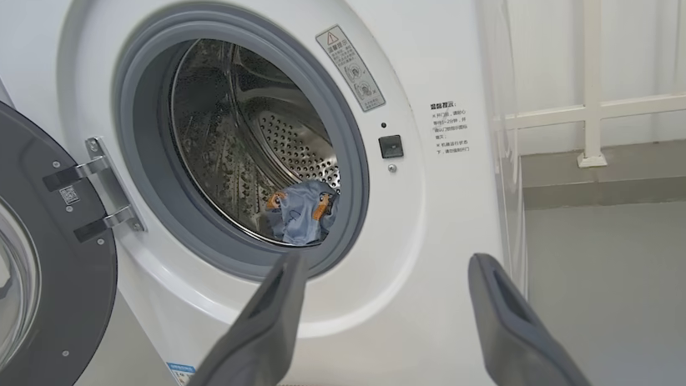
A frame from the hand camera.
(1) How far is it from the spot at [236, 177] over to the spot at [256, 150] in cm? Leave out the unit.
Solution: 8.2
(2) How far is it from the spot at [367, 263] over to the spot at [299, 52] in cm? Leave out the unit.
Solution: 23.3
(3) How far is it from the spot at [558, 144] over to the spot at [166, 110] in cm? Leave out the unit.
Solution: 97.2
